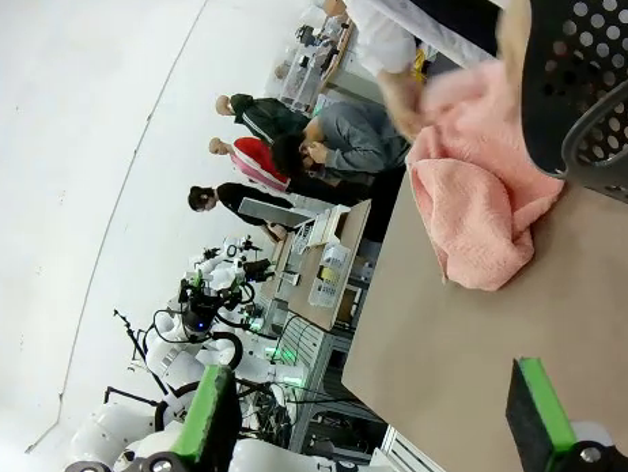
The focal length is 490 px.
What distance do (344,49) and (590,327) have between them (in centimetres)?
390.2

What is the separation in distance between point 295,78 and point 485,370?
4.632m

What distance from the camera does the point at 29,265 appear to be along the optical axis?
4.432 meters

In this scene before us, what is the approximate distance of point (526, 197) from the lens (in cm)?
66.7

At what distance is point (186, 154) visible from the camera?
485.5 cm

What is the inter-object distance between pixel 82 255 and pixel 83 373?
48.36 inches

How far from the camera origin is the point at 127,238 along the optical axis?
4.723m

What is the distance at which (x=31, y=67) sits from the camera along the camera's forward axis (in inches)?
168.96

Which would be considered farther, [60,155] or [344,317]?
[60,155]

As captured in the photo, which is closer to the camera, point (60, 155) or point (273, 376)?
point (273, 376)

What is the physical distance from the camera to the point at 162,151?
4780 mm

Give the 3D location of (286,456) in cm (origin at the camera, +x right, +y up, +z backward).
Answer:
(-6.5, -46.3, -96.9)

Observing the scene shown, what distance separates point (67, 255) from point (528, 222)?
4808mm

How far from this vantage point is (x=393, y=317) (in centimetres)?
102.8

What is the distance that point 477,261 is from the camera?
67.3 cm

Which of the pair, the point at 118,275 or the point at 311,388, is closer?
the point at 311,388

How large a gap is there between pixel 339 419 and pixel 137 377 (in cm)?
300.4

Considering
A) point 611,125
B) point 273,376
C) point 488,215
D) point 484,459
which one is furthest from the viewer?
point 273,376

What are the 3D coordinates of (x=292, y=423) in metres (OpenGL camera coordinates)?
(-0.108, -0.879, -2.202)

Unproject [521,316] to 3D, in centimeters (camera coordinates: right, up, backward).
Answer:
(27.6, -10.7, -61.2)

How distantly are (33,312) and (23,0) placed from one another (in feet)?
10.692

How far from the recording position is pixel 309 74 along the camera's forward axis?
4782 mm

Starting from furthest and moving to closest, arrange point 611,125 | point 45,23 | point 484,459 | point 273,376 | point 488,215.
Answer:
point 45,23
point 273,376
point 488,215
point 484,459
point 611,125
